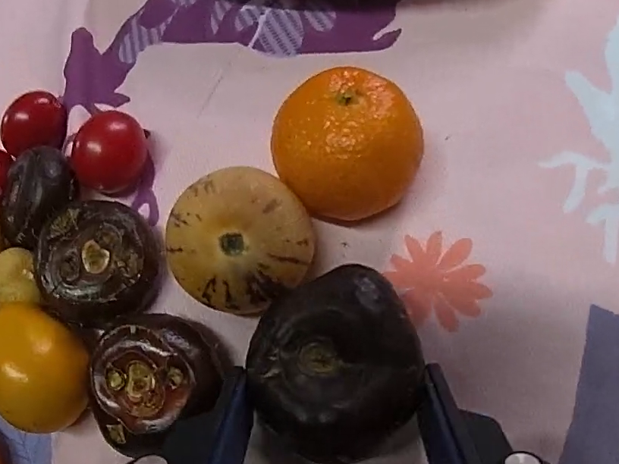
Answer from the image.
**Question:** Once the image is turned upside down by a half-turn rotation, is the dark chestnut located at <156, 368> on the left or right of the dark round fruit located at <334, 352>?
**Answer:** Right

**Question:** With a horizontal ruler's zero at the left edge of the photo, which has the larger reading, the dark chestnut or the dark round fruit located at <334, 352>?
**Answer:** The dark round fruit

